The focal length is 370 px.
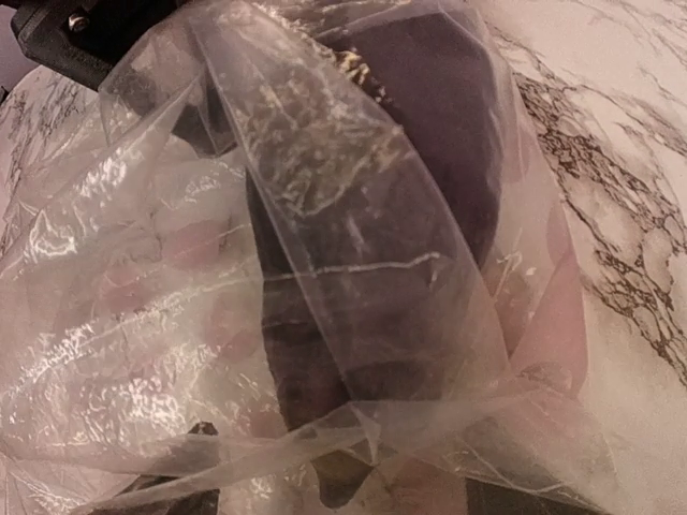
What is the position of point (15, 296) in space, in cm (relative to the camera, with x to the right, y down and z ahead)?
(-19.1, 2.5, 16.3)

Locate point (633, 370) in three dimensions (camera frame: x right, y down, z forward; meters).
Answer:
(0.101, 0.039, 0.093)

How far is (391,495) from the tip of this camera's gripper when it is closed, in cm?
2.8

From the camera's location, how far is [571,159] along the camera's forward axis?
0.415 ft

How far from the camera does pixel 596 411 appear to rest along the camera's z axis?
9.2 cm

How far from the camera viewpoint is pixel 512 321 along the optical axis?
0.107m

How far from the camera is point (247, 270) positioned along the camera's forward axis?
13.4 cm

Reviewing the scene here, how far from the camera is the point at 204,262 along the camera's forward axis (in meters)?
0.141

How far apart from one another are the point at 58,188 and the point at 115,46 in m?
0.155

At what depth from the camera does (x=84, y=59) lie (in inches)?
3.27

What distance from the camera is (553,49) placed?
15.1cm

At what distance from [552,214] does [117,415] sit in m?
0.186

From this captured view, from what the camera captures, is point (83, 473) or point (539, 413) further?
point (83, 473)

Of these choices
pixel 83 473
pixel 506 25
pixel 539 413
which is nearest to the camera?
pixel 539 413

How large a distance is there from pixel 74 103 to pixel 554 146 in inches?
13.11

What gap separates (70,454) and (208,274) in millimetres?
110

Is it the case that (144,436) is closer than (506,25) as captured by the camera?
Yes

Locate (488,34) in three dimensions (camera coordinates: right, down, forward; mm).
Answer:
(83, -118, 163)

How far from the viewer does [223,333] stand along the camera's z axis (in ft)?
0.413

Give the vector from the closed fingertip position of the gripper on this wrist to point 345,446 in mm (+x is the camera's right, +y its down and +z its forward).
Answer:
(2, 7, 9)

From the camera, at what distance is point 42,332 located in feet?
0.491

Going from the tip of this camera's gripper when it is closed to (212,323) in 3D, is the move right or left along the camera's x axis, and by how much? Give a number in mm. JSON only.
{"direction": "left", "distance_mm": 46}

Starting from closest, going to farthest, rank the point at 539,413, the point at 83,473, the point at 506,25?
the point at 539,413 < the point at 83,473 < the point at 506,25

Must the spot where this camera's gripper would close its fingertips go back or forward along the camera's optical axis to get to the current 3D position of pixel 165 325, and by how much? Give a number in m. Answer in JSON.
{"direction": "forward", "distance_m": 0.040}

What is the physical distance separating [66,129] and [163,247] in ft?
0.588

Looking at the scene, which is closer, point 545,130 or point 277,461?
point 277,461

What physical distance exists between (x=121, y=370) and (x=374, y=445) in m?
0.104
